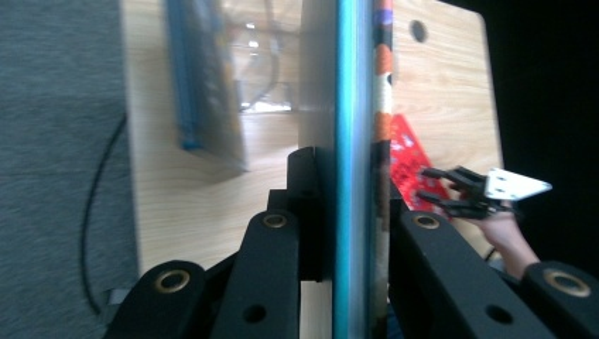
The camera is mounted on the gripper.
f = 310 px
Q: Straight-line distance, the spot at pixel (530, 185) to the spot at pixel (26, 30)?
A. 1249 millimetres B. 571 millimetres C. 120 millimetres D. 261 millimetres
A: A
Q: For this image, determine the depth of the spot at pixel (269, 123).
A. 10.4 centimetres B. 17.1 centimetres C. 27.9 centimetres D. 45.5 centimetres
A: D
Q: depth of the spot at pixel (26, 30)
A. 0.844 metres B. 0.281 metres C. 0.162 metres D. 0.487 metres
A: A
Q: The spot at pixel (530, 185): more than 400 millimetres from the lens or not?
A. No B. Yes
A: B
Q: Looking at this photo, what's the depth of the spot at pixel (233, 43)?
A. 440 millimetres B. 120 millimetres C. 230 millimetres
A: A
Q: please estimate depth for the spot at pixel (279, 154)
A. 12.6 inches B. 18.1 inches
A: B
